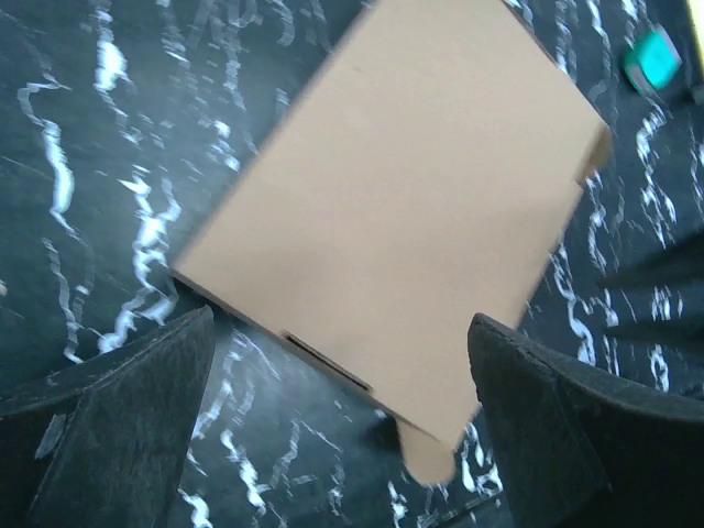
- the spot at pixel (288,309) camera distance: 21.4 cm
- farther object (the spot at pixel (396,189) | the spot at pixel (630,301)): the spot at pixel (630,301)
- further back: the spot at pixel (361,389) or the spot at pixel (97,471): the spot at pixel (361,389)
